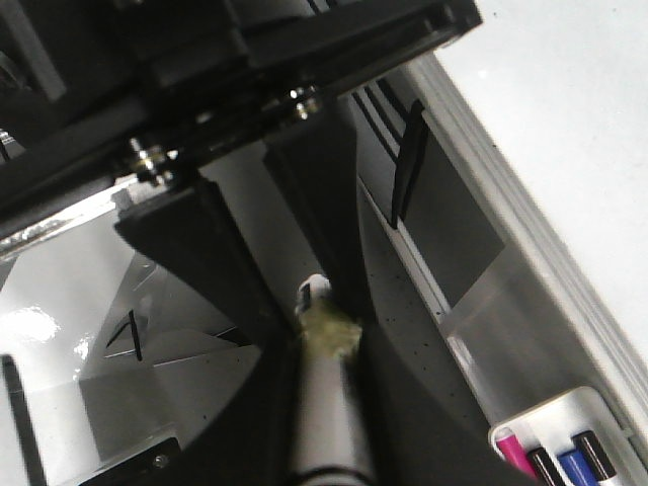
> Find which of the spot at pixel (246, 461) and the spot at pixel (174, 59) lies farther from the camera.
the spot at pixel (174, 59)
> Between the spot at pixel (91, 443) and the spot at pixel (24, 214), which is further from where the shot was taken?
the spot at pixel (91, 443)
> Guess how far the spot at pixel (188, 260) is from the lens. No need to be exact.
0.12 metres
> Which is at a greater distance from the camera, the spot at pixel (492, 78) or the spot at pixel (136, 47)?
the spot at pixel (492, 78)
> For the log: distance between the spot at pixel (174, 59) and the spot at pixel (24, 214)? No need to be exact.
0.05 metres
